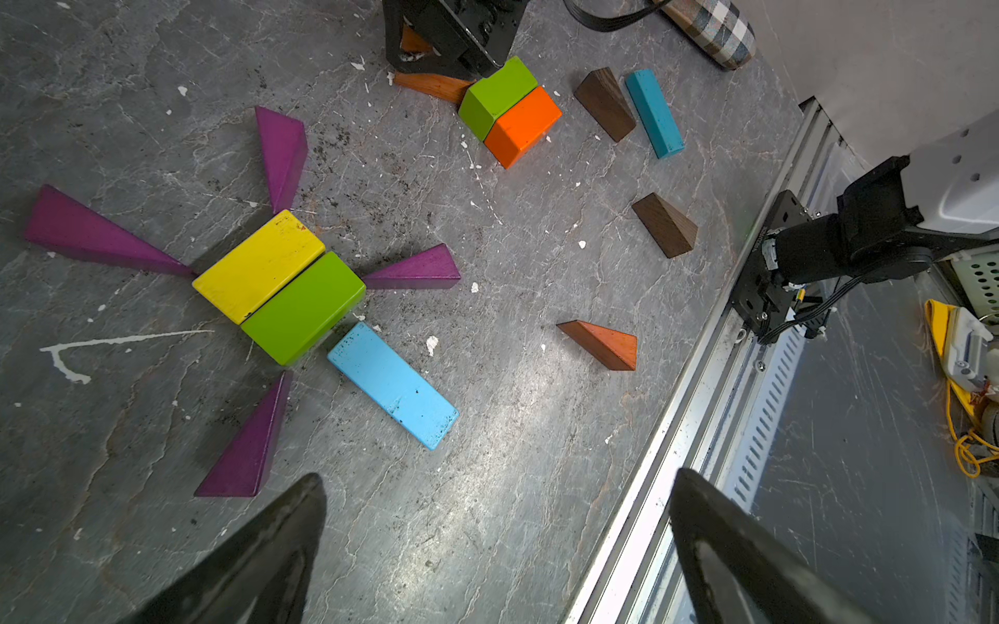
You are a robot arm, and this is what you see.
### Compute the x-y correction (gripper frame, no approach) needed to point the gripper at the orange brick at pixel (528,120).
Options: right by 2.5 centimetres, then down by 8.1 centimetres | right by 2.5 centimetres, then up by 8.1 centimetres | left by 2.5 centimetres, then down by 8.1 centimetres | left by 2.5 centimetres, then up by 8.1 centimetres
right by 2.5 centimetres, then up by 8.1 centimetres

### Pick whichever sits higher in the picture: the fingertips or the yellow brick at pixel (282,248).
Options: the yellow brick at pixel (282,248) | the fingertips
the yellow brick at pixel (282,248)

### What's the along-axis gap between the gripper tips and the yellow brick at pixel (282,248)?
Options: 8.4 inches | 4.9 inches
4.9 inches

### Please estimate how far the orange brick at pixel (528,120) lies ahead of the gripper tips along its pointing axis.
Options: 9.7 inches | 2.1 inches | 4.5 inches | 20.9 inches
9.7 inches

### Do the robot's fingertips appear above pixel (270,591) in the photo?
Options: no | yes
yes

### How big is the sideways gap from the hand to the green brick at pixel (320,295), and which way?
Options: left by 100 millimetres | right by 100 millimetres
left by 100 millimetres

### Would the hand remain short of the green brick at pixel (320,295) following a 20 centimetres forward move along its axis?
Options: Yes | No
No

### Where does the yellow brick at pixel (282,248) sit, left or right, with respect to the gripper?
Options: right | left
left

